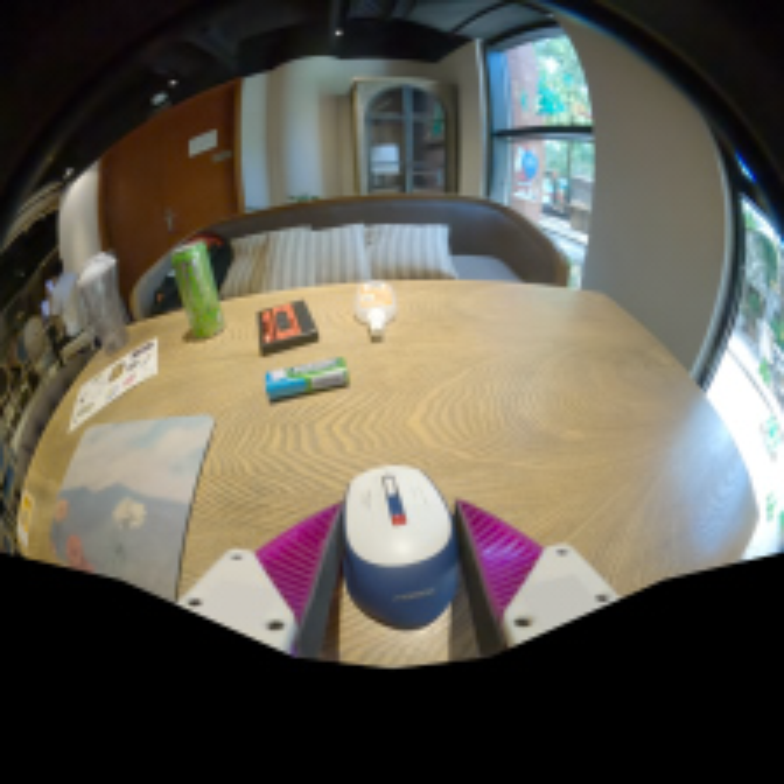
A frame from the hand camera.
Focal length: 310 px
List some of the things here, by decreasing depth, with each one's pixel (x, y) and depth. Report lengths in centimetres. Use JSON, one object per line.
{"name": "brown sofa", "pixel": [488, 239], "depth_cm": 125.4}
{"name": "striped pillow", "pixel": [246, 274], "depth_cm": 113.4}
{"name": "striped pillow", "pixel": [393, 250], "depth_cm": 110.6}
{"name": "striped pillow", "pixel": [337, 253], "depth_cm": 109.7}
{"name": "clear plastic bottle", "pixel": [376, 302], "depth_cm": 40.8}
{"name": "black and red cassette", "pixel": [281, 327], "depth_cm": 38.3}
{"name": "green can", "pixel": [190, 264], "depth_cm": 33.0}
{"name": "green snack pack", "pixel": [299, 379], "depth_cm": 28.8}

